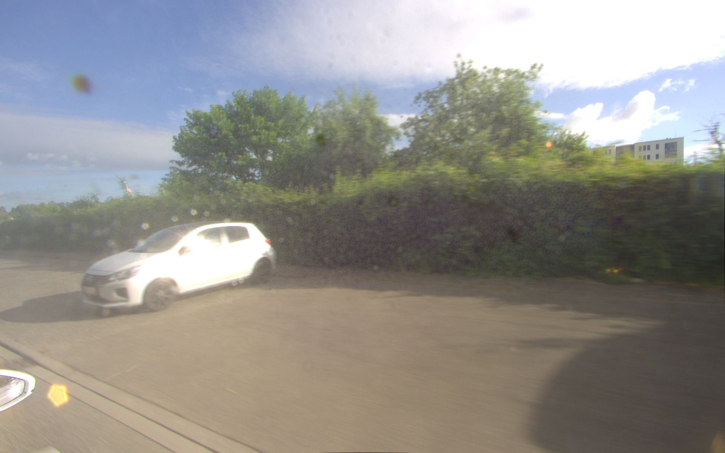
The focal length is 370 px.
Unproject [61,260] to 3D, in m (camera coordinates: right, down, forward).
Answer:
(-13.59, 1.16, 16.70)

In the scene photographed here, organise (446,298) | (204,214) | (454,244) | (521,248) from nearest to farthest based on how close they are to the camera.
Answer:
(446,298)
(521,248)
(454,244)
(204,214)

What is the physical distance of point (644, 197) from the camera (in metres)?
7.30

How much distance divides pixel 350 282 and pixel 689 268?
6.22 metres

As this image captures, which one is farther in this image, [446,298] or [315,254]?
[315,254]

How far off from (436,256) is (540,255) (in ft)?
7.14

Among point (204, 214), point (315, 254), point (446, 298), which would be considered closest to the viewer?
point (446, 298)

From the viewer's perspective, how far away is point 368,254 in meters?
9.87

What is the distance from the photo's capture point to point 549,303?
224 inches

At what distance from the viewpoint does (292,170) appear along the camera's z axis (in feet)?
58.9

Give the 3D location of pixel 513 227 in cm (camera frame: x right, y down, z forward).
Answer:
(343, -14, 845)

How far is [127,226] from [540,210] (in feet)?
56.4

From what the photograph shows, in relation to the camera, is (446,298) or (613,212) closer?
(446,298)

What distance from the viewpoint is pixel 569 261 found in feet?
24.4

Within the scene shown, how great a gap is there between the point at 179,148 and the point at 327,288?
21.4 meters

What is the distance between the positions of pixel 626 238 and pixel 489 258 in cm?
252

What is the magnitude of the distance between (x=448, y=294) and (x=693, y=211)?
452 cm

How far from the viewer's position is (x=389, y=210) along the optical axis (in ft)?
30.3

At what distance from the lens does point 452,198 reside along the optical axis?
8479mm

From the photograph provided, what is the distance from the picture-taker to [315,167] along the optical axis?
54.8ft

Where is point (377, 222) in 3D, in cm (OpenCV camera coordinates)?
(39, -28, 957)

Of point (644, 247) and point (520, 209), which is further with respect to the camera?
point (520, 209)

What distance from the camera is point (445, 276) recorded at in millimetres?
8217
